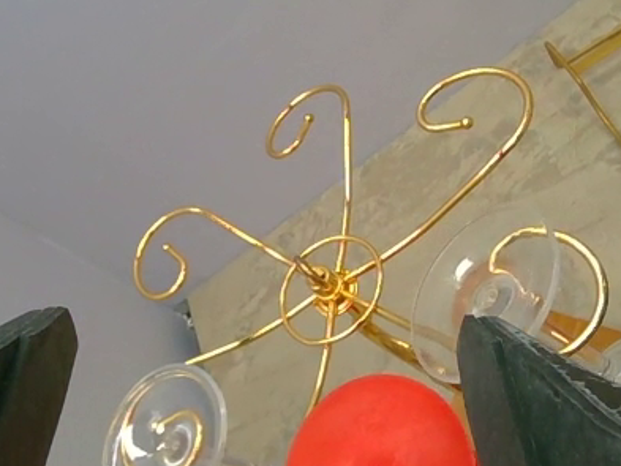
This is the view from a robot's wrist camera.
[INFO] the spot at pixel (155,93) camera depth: 0.648 m.
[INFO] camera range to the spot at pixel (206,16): 0.610 m.
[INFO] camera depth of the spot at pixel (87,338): 0.687 m.
